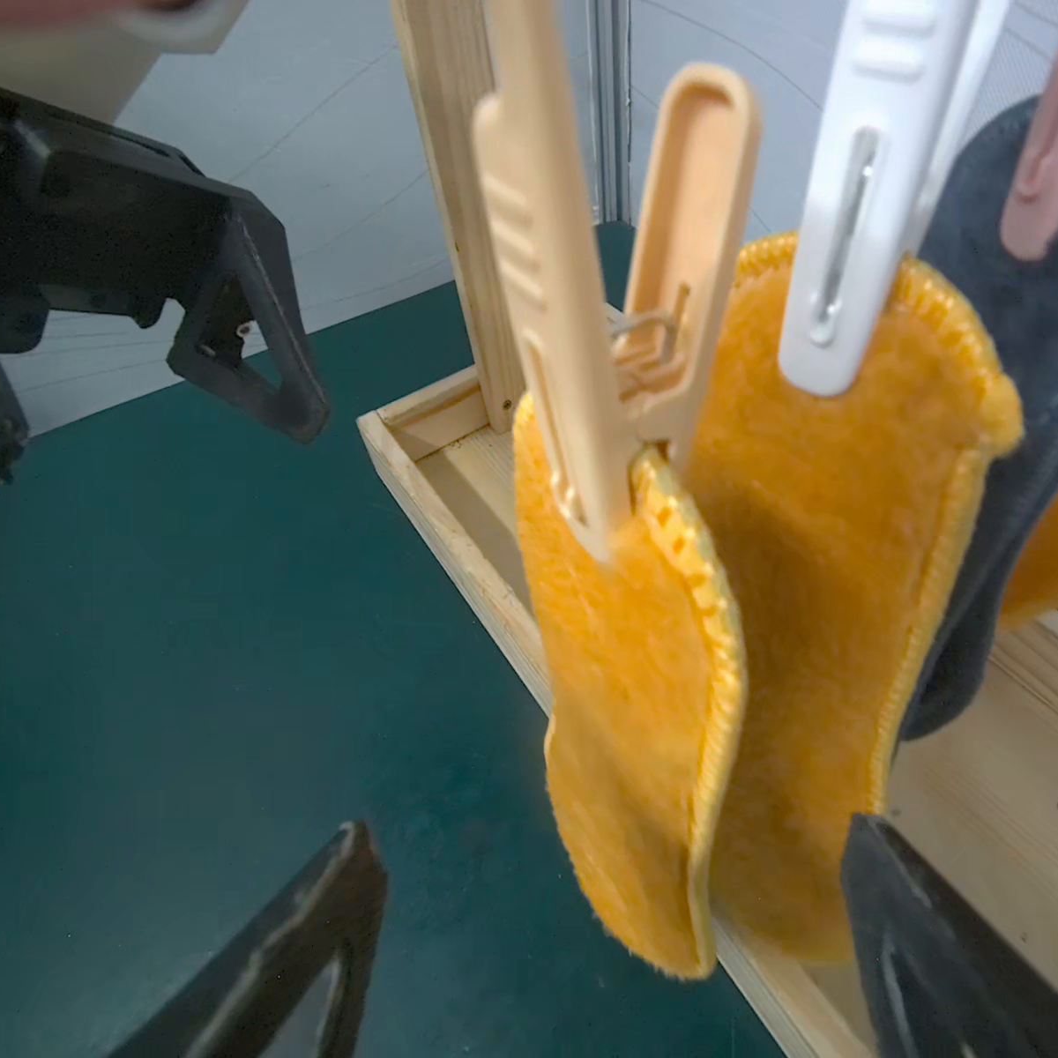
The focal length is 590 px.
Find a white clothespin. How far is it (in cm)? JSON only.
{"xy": [911, 60], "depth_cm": 7.0}
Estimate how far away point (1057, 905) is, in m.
0.285
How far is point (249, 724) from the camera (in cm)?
35.2
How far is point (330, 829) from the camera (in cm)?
31.5
